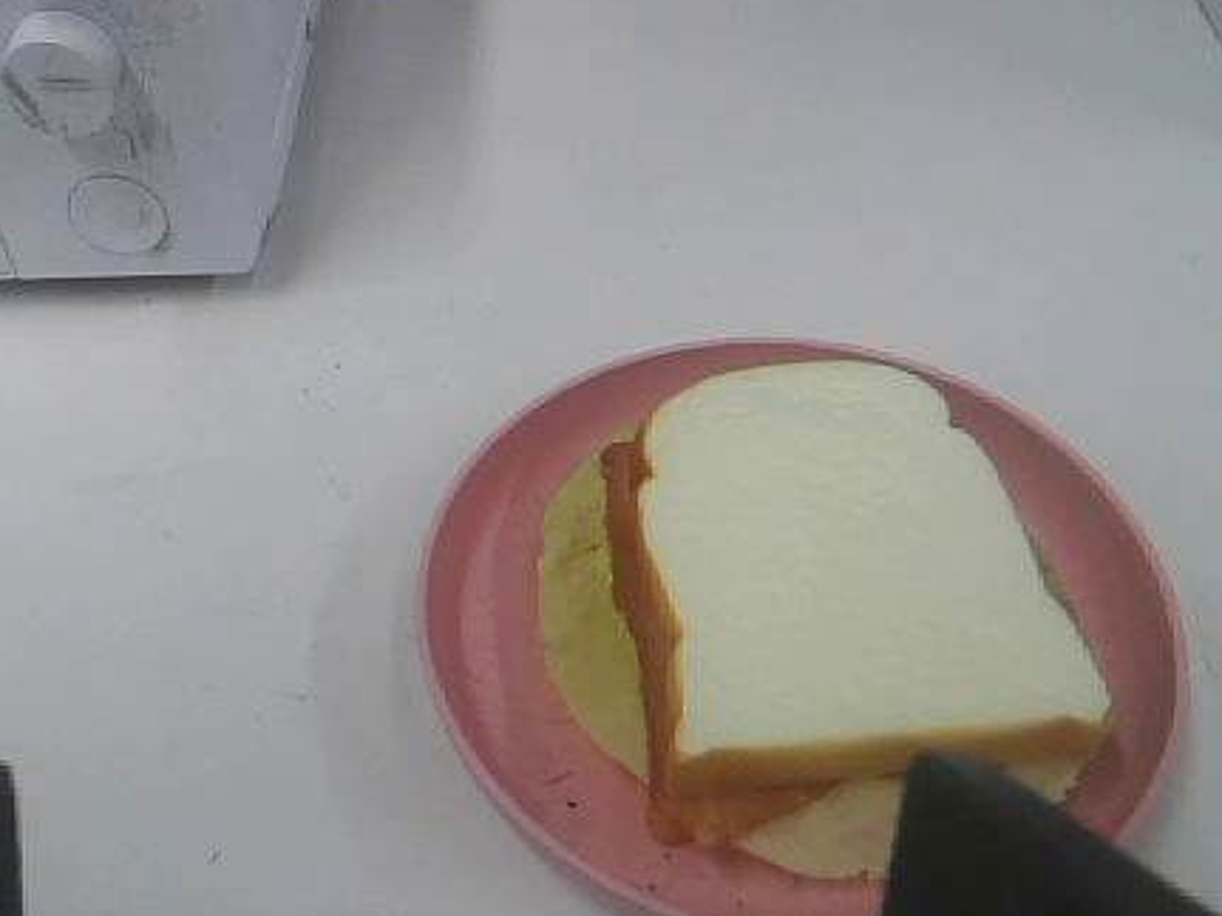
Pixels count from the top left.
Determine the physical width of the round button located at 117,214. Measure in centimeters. 3.5 centimeters
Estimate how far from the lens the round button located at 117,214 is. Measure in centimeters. 51.0 centimeters
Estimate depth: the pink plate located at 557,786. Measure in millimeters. 394 millimeters
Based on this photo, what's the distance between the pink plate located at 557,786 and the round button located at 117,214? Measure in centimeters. 26.3 centimeters
